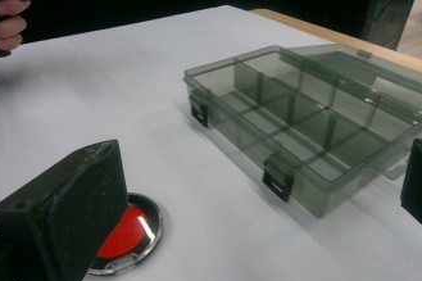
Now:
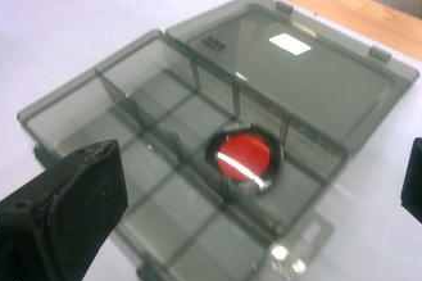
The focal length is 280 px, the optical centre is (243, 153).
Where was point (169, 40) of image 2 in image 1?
[285, 53]
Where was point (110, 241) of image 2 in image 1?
[233, 161]
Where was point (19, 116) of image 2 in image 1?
[186, 72]
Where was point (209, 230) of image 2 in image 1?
[311, 165]
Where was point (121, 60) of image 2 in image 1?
[251, 58]
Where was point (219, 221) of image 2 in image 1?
[318, 161]
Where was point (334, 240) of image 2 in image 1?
hidden
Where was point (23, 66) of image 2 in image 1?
[170, 65]
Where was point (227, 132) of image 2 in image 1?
hidden
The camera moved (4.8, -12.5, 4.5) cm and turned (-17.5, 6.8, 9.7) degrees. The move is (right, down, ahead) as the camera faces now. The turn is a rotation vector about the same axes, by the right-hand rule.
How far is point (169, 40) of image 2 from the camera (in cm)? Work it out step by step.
Match in image 1: (285, 53)
Lens distortion: small
Corrected for the turn = (285, 53) rotated by (17.5, -6.8, -9.7) degrees = (227, -62)
Parallax in y = -62 − 40 = -102 px
Pixels from centre = -62 − 153 = -215 px
Depth = (focal length × move down − pixels from centre × move ahead) / parallax = (280 × (-12.5) − (-215) × 4.5) / (-102) = (-3500 − (-967.5)) / (-102) = -2532.5 / (-102) = 24.8 cm
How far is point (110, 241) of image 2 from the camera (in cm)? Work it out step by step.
Match in image 1: (233, 161)
Lens distortion: small
Corrected for the turn = (233, 161) rotated by (17.5, -6.8, -9.7) degrees = (192, 78)
Parallax in y = 78 − 241 = -163 px
Pixels from centre = 78 − 153 = -75 px
Depth = (focal length × move down − pixels from centre × move ahead) / parallax = (280 × (-12.5) − (-75) × 4.5) / (-163) = (-3500 − (-337.5)) / (-163) = -3162.5 / (-163) = 19.4 cm
